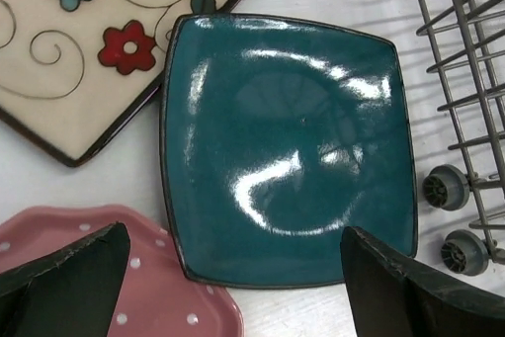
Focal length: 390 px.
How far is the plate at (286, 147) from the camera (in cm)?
26.8
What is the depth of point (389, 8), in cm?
31.9
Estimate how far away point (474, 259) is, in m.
0.281
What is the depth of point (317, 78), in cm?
27.9
